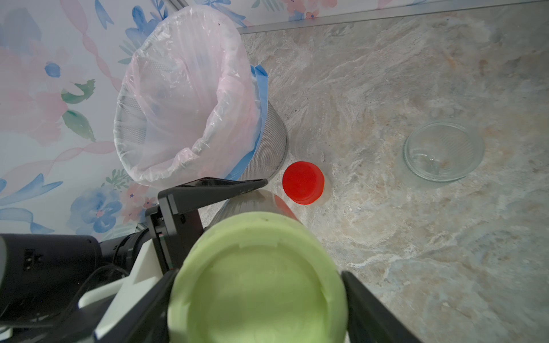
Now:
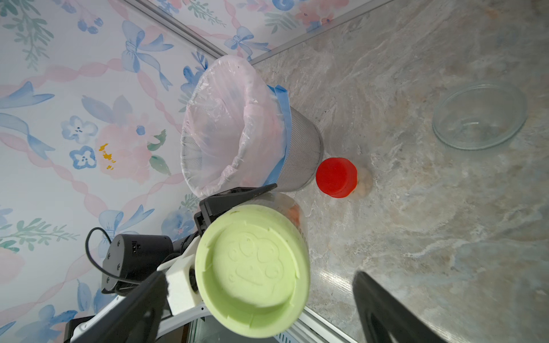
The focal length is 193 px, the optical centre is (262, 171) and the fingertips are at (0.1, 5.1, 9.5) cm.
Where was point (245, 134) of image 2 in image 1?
[217, 113]
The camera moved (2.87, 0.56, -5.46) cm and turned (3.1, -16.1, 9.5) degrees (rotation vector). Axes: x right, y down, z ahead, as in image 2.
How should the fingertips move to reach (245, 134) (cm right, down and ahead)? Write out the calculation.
Match in image 1: (217, 113)
Lens distortion: small
Corrected for the turn = (217, 113) rotated by (-3.1, 16.1, -9.5) degrees = (264, 129)
Parallax in x = 264 - 245 = 19 px
Pixels from centre = 264 - 262 = 2 px
Depth = (focal length * move right - pixels from centre * move ahead) / parallax = (193 * 2.87 - 2 * (-5.46)) / 19 = (553.91 - (-10.92)) / 19 = 564.83 / 19 = 29.7 cm
Right of the camera ≈ -2.6 cm
Down from the camera ≈ -5.4 cm
Offset = (right, down, depth) - fingertips = (-2.6, -5.4, 29.7) - (0.1, 5.1, 9.5) = (-2.7, -10.5, 20.2) cm
Between the fingers? no
